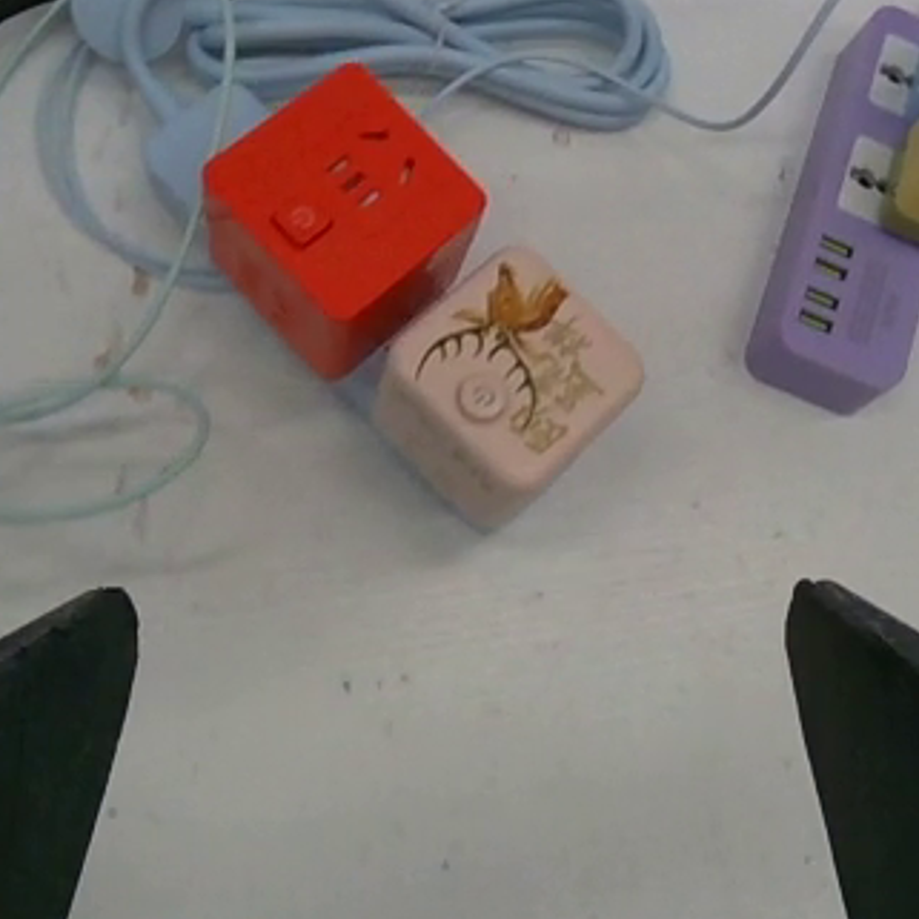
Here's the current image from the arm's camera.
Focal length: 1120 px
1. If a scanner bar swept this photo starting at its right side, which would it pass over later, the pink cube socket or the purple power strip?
the pink cube socket
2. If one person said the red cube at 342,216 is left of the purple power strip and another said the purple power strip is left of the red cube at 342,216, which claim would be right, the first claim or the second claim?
the first claim
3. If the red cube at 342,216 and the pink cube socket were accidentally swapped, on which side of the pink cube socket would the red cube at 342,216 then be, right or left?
right
